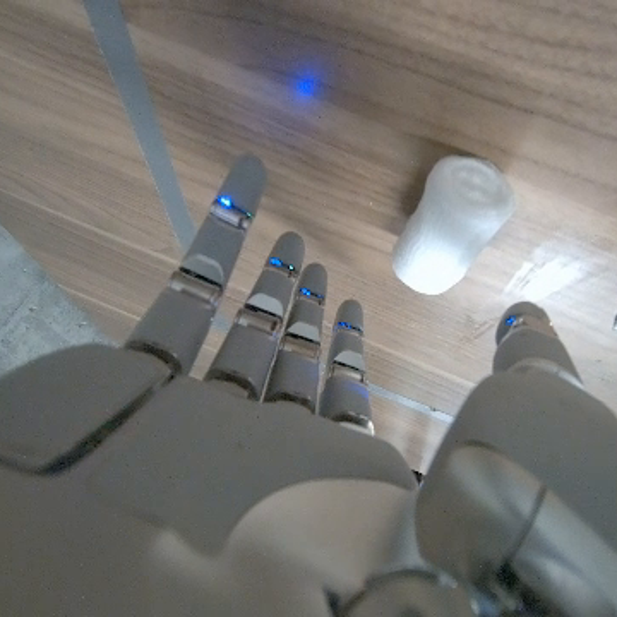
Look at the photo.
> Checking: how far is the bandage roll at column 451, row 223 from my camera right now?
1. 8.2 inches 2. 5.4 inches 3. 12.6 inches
2.
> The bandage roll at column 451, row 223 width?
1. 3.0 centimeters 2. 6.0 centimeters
1.
